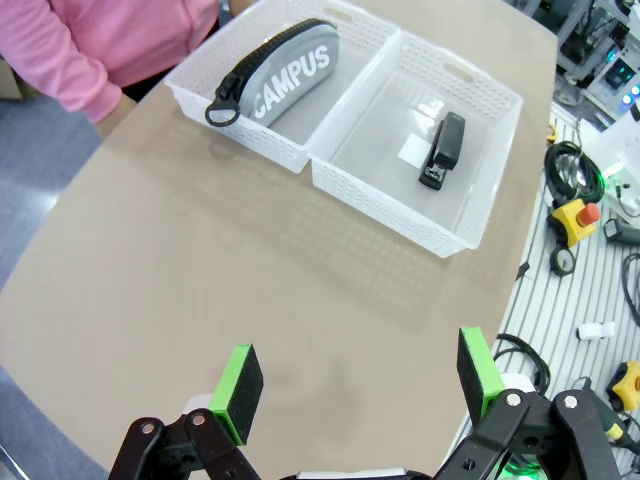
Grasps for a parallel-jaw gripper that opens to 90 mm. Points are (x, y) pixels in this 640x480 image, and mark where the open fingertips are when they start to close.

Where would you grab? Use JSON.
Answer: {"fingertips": [[417, 140], [467, 159]]}

